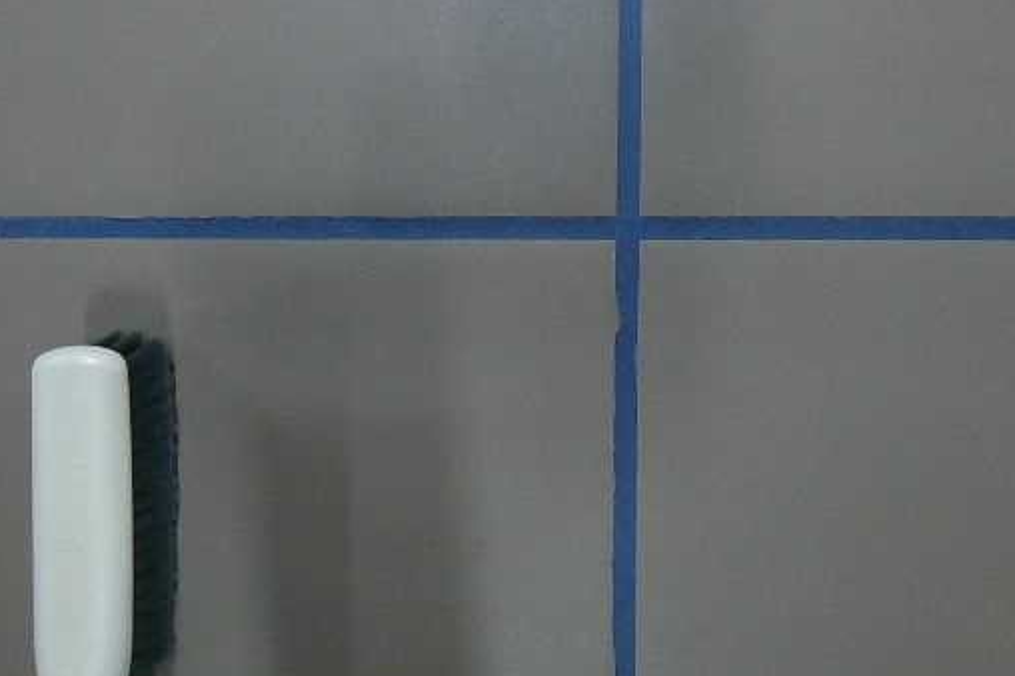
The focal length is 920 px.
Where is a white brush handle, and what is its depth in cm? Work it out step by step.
Position in the image: (82, 533)
Opposite edges: (34, 569), (130, 569)
Apparent size = 130 - 34 = 96 px
Actual size ≈ 3.7 cm
Distance from the camera = focal length * actual size / apparent size = 920 * 3.7 / 96 = 35.5 cm
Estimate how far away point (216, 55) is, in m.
0.42
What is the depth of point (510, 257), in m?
0.41
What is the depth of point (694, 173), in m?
0.40
